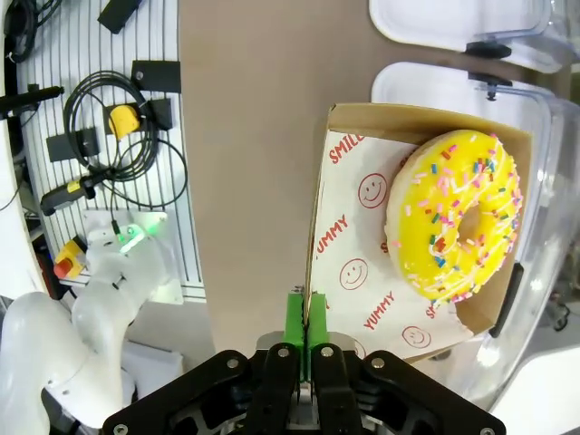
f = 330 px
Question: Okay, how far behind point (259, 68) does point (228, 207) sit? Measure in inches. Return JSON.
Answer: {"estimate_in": 3.4}

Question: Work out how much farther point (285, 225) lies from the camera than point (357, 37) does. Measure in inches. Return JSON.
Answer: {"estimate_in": 4.6}

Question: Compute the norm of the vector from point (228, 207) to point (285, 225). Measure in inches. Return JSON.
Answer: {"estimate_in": 3.4}

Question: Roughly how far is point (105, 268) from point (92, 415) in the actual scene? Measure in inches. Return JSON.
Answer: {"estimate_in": 10.9}

